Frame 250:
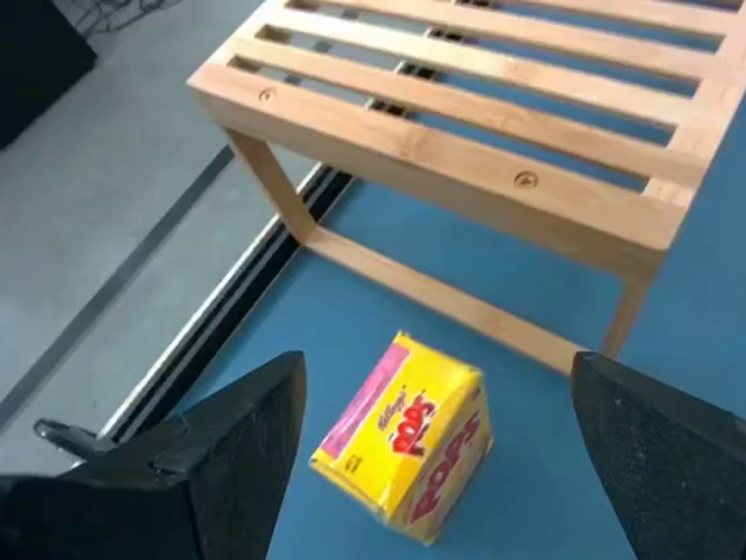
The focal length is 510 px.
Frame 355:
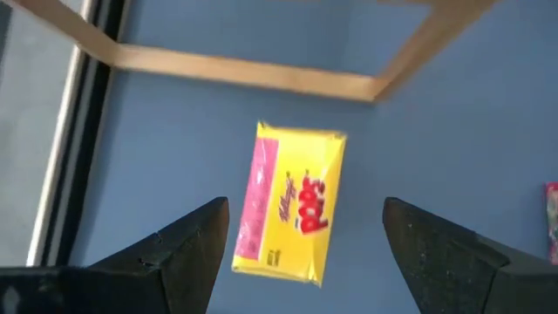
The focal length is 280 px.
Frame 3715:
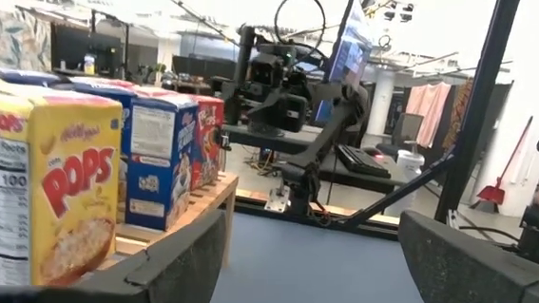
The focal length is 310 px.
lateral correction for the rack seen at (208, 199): Left
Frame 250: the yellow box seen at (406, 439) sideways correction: Left by 0.006 m
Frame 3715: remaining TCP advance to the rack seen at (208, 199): 0.259 m
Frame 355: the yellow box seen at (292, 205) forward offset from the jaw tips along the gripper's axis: 0.012 m
